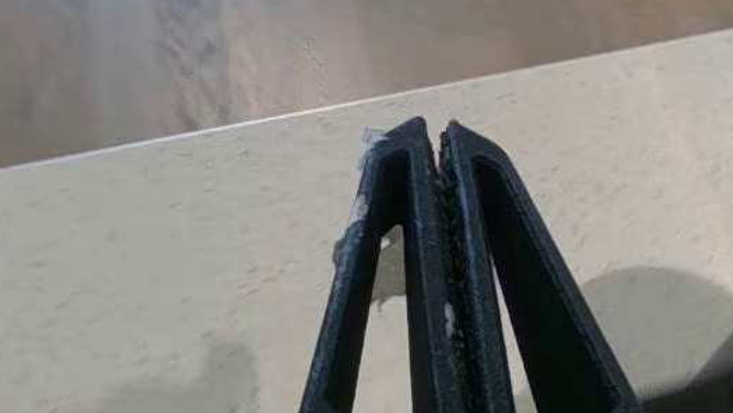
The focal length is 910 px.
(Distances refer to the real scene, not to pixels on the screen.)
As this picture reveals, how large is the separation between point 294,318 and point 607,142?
20.0 centimetres

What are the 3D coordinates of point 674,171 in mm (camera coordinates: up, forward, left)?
(20, 493, -168)

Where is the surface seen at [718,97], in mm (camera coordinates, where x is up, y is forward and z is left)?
(63, 514, -200)

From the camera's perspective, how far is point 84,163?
53.1 cm

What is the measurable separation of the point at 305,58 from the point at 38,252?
1.192 meters

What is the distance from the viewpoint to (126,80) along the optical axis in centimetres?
167.0

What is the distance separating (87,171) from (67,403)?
0.456ft

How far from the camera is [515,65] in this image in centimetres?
159.7

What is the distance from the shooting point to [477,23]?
65.11 inches

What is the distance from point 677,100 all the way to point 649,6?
1.199m

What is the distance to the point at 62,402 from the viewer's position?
462 millimetres

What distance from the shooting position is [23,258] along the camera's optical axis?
1.653ft

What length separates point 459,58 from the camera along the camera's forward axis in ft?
5.313

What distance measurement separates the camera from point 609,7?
163.8cm

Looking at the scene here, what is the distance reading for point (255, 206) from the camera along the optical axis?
1.666ft

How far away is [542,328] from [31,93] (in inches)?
67.63

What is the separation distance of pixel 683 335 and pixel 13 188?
0.381 m

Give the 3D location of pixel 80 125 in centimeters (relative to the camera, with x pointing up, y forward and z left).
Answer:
(15.0, 163.1, 52.4)

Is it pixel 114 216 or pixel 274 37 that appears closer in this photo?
pixel 114 216
